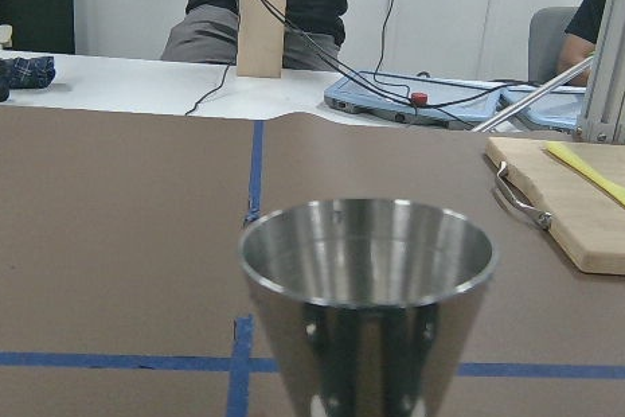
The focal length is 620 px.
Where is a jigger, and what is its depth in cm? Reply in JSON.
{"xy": [374, 359], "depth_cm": 17.0}
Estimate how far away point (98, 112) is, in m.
0.681
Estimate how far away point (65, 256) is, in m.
0.404
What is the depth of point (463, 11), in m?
2.590
